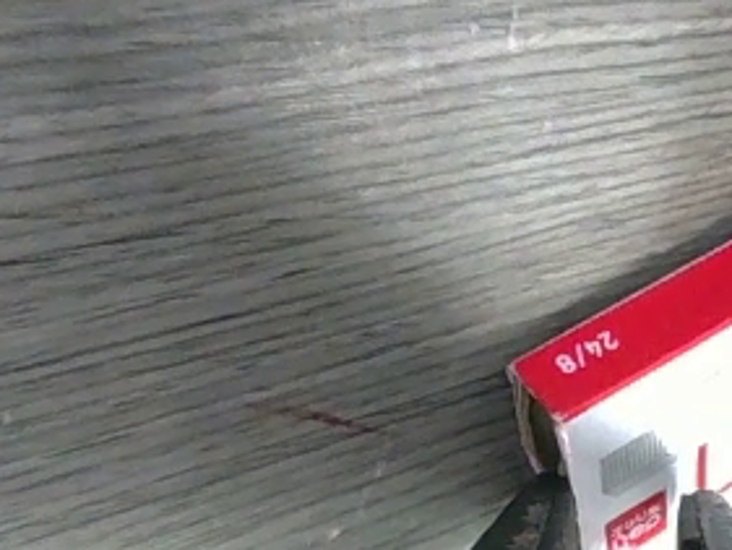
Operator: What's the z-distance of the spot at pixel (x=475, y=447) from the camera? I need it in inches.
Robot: The spot at pixel (x=475, y=447) sits about 5.5 in away.
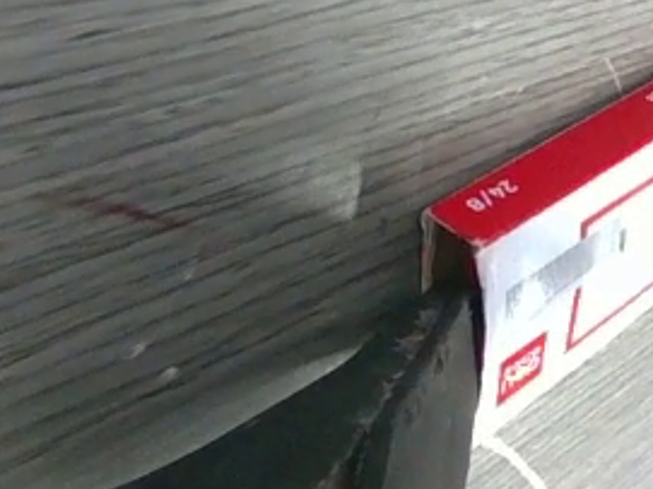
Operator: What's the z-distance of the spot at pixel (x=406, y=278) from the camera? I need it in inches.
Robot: The spot at pixel (x=406, y=278) sits about 5.6 in away.
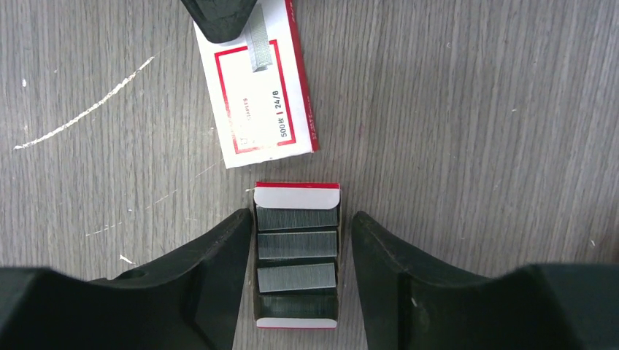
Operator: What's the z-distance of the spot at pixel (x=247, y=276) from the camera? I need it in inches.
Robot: The spot at pixel (x=247, y=276) sits about 6.2 in away.
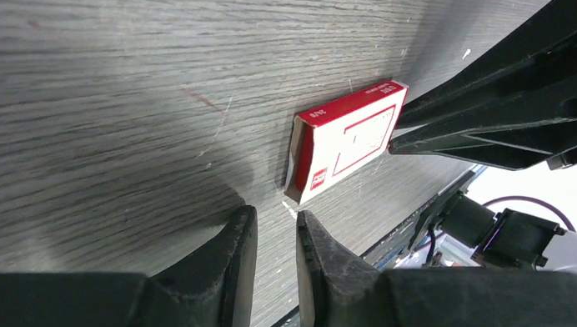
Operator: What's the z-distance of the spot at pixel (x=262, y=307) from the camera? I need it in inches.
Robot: The spot at pixel (x=262, y=307) sits about 8.6 in away.
